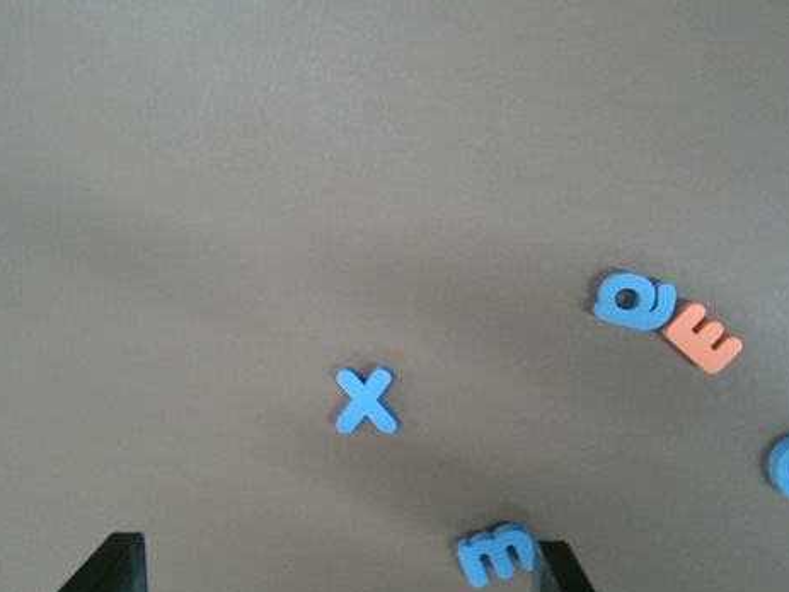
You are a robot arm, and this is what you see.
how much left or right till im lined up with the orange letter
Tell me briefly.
0.155 metres right.
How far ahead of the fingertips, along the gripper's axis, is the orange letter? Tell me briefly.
The orange letter: 0.139 metres.
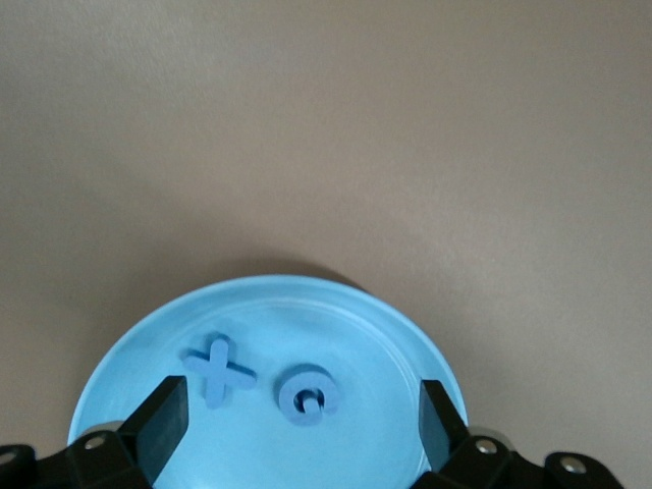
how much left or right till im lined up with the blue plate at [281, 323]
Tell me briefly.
0.014 metres left.
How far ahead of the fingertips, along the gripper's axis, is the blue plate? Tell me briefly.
The blue plate: 0.041 metres.
